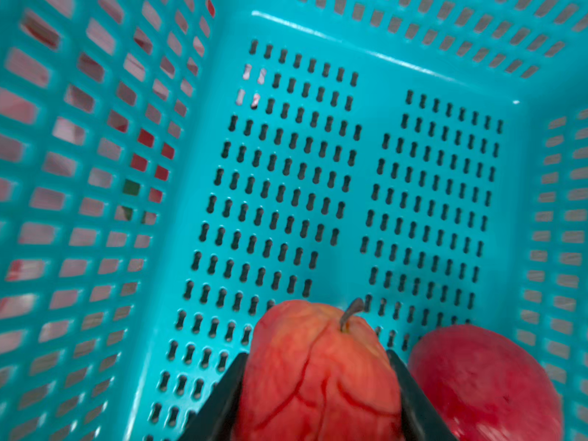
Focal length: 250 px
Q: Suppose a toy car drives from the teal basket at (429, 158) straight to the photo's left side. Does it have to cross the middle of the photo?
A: Yes.
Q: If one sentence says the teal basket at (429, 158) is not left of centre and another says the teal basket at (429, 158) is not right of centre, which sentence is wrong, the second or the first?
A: The second.
